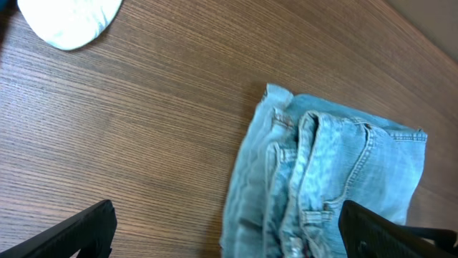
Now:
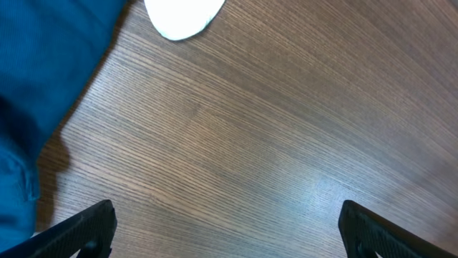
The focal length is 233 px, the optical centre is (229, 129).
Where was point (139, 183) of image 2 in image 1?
[54, 207]
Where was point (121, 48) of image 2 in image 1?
[6, 65]
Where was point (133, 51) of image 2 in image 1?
[22, 67]
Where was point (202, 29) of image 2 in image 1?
[99, 34]
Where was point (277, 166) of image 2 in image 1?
[210, 165]
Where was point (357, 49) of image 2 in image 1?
[277, 35]
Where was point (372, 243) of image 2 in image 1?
on the gripper
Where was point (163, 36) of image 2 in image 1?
[55, 46]
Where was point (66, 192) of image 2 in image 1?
out of view
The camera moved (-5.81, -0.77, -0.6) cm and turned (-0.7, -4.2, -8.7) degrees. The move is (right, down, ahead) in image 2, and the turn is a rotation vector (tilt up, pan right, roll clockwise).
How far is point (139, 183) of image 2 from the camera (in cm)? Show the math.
Same point in image 1: (54, 207)
Lens distortion: small
Without the rotation = (54, 207) rotated by (0.7, 4.2, 8.7) degrees = (71, 175)
Disparity in x = 71 − 139 = -68 px
Pixels from centre = 71 − 229 = -158 px
Depth = (focal length × move right − pixels from centre × move ahead) / disparity = (233 × (-5.81) − (-158) × (-0.6)) / (-68) = (-1353.73 − 94.8) / (-68) = -1448.53 / (-68) = 21.3 cm
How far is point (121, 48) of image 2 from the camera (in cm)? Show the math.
Same point in image 1: (6, 65)
Lens distortion: small
Without the rotation = (6, 65) rotated by (0.7, 4.2, 8.7) degrees = (47, 36)
Disparity in x = 47 − 121 = -74 px
Pixels from centre = 47 − 229 = -182 px
Depth = (focal length × move right − pixels from centre × move ahead) / disparity = (233 × (-5.81) − (-182) × (-0.6)) / (-74) = (-1353.73 − 109.2) / (-74) = -1462.93 / (-74) = 19.8 cm
